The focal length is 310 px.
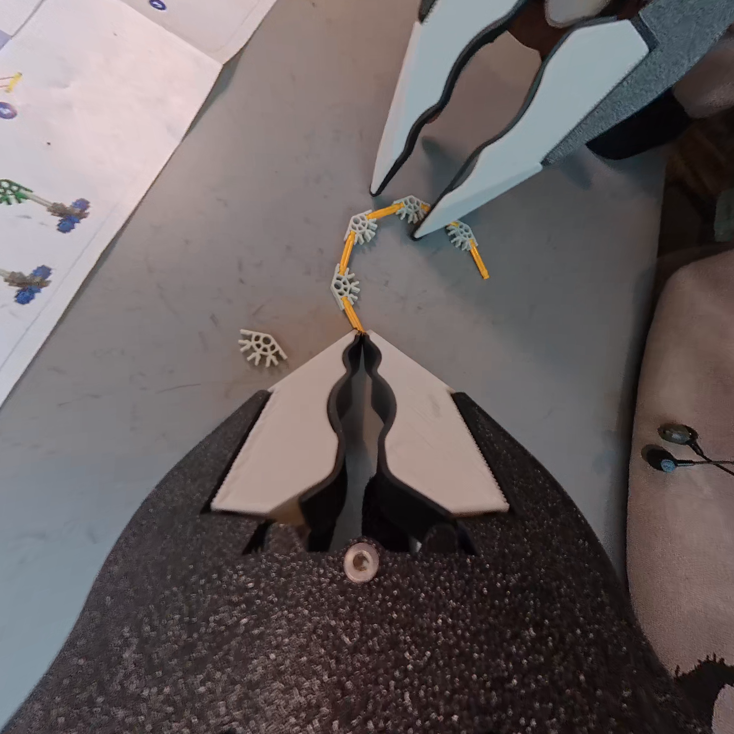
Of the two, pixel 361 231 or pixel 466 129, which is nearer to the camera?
pixel 361 231

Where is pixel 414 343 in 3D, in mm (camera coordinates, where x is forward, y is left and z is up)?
(169, -26, 13)

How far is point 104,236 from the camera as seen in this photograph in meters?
0.125

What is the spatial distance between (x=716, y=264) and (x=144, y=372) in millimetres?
348

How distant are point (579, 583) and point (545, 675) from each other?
18mm

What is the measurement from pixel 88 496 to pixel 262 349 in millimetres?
81

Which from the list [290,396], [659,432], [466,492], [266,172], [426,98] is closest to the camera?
[466,492]

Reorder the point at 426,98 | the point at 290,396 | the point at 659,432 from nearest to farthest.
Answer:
1. the point at 290,396
2. the point at 426,98
3. the point at 659,432

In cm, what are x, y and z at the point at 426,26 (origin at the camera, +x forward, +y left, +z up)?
(11.9, -2.3, 13.2)

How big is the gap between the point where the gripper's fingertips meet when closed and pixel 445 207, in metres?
0.076

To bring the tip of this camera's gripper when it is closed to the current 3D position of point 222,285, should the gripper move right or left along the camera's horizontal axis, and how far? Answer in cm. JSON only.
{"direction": "left", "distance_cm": 6.5}

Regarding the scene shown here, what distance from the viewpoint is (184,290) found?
0.132 meters

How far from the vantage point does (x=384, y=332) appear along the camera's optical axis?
16.3cm

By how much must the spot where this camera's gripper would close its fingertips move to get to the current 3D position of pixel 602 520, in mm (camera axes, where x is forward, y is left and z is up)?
(44, -151, -112)

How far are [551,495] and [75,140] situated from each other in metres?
0.208

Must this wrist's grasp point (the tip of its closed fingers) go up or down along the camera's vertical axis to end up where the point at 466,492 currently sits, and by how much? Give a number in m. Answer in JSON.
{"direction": "down", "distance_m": 0.042}

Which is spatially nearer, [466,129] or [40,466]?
[40,466]

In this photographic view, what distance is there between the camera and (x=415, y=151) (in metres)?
0.187

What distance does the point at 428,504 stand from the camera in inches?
2.57

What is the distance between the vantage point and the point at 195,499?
0.216ft

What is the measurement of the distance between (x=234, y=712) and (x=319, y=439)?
1.92 inches

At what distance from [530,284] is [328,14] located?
20.0 cm

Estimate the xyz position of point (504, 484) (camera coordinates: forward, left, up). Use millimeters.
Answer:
(70, -31, -26)

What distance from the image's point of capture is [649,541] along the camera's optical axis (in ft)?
0.583

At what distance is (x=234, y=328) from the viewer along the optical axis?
0.137 meters

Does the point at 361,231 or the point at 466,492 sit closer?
the point at 466,492

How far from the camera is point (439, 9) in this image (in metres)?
0.116
